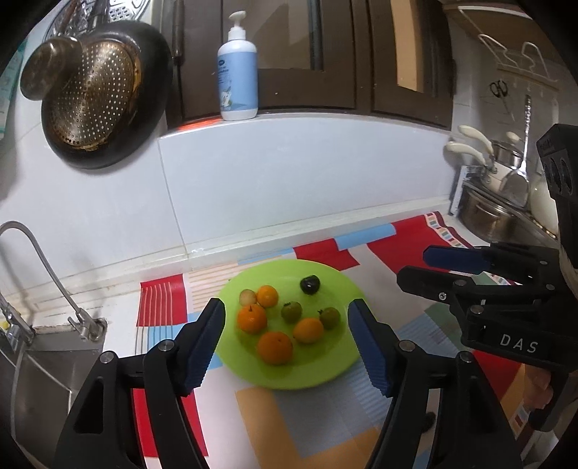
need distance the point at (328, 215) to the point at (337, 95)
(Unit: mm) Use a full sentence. Measured point to point, the point at (328, 215) and the point at (337, 95) are 246 mm apart.
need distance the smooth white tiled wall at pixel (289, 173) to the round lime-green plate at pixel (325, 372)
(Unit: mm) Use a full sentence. Measured point to point, the smooth white tiled wall at pixel (289, 173) and the round lime-green plate at pixel (325, 372) are 293 mm apart.
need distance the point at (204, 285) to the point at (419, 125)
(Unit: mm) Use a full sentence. Measured point to point, the point at (204, 285) and the point at (419, 125) are 591 mm apart.
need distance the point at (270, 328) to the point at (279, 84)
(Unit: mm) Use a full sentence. Measured point to point, the point at (270, 328) and the point at (279, 84) are 396 mm apart.
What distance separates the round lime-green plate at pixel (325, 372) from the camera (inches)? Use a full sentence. From the lens, the round lime-green plate at pixel (325, 372) is about 8.6 in away.
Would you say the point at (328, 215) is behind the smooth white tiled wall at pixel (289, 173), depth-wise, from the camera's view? yes
